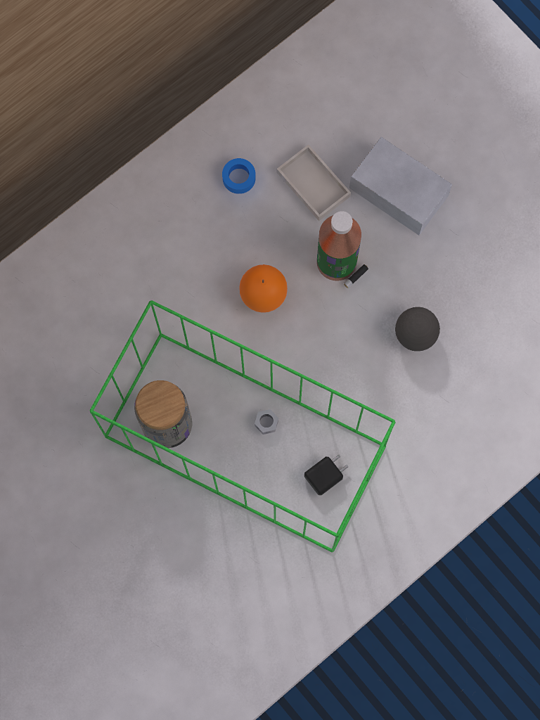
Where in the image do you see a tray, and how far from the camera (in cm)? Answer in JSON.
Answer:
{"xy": [313, 182], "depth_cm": 231.8}

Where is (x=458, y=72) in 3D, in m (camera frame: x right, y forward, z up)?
(0.300, 2.364, 0.456)

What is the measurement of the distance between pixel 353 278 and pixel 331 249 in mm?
133

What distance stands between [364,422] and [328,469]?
0.10 metres

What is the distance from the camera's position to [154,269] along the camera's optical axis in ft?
7.51

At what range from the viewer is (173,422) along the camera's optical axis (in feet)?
6.84

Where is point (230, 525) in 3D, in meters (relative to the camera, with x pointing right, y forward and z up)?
(-0.058, 2.195, -0.244)

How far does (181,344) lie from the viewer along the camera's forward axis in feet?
7.40

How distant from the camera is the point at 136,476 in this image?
2213 millimetres

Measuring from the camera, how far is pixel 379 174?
7.444 feet

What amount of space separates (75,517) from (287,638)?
1.178ft

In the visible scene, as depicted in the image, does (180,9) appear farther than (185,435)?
Yes

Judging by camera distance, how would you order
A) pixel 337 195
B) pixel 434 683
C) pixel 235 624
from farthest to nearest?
1. pixel 434 683
2. pixel 337 195
3. pixel 235 624

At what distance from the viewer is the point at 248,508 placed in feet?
7.20

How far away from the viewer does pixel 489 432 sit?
7.304 ft

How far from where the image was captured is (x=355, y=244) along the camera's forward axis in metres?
2.15

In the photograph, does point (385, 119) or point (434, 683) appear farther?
point (434, 683)

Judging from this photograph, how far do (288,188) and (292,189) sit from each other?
11 mm
